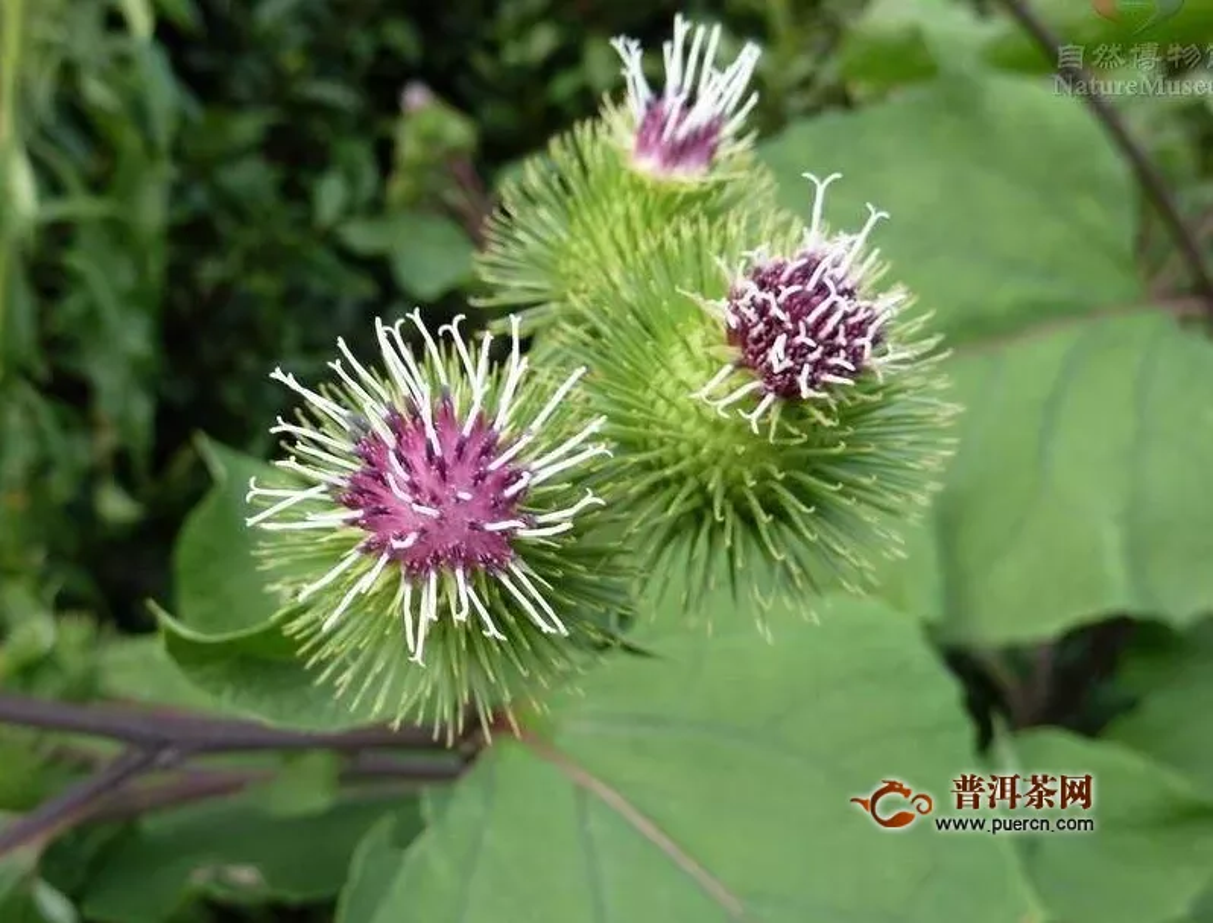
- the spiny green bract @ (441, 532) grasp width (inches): 1.3
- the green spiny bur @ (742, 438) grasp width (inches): 1.4
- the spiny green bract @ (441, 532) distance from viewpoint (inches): 6.1
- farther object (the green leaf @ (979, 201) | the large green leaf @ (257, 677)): green leaf
